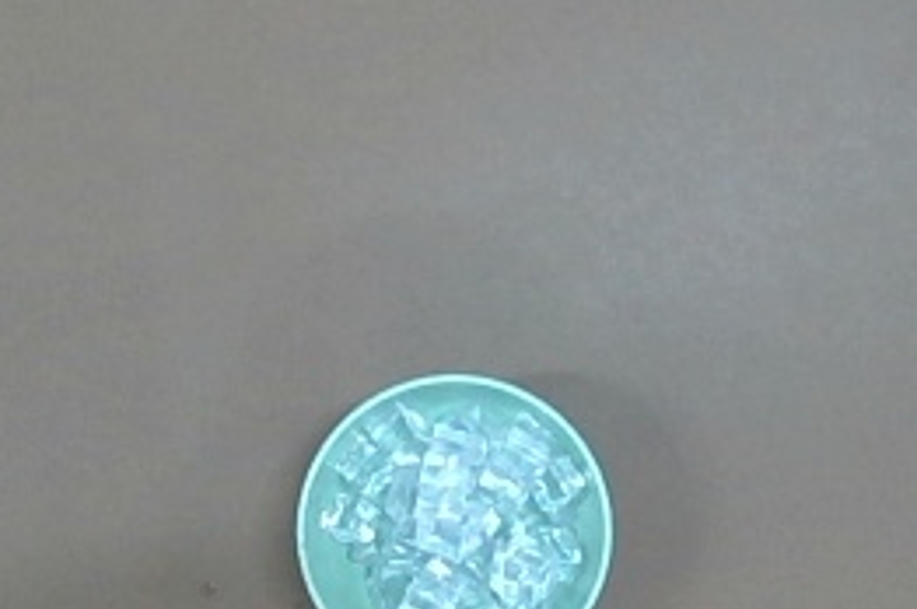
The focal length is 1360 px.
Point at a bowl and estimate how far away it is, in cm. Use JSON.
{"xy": [341, 589], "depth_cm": 59.3}
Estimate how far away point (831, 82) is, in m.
0.624
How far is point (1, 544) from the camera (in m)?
0.630
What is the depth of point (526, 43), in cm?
62.1
